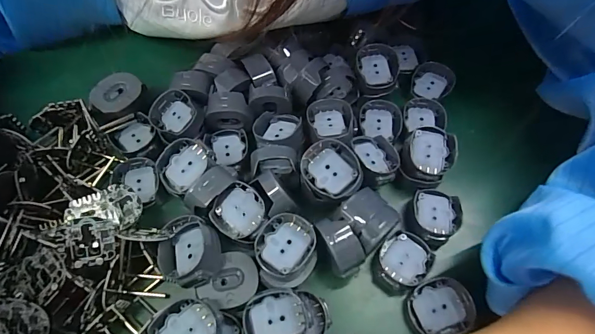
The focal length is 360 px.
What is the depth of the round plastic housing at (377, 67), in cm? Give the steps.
Endpoints: (376, 43), (376, 97)
True size ≈ 3.2 cm
Size in the image = 97 - 43 = 54 px
Distance from the camera = focal length × true size / size in the image = 360 × 3.2 / 54 = 21.3 cm
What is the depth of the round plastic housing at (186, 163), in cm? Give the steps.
Endpoints: (163, 185), (206, 145)
True size ≈ 3.1 cm
Size in the image = √((206 - 163)² + (185 - 145)²) = 59 px
Distance from the camera = focal length × true size / size in the image = 360 × 3.1 / 59 = 18.9 cm
